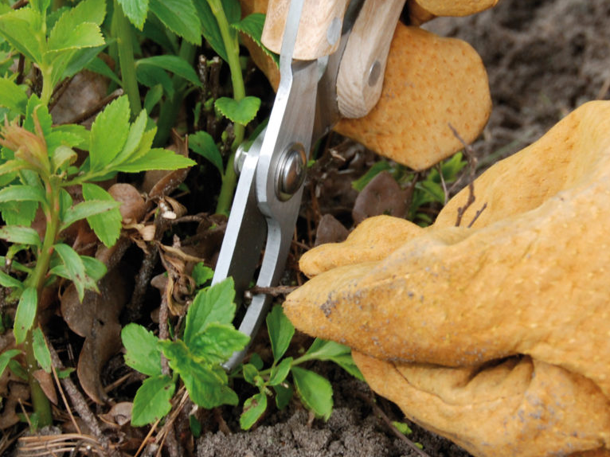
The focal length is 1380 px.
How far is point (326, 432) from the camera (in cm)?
43.4
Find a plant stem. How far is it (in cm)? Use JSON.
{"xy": [119, 14], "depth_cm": 42.3}
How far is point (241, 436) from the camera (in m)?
0.43
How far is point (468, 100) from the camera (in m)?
0.45
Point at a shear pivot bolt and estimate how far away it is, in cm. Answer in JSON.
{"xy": [291, 171], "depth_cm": 41.6}
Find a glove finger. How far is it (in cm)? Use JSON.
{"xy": [501, 409], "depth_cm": 36.5}
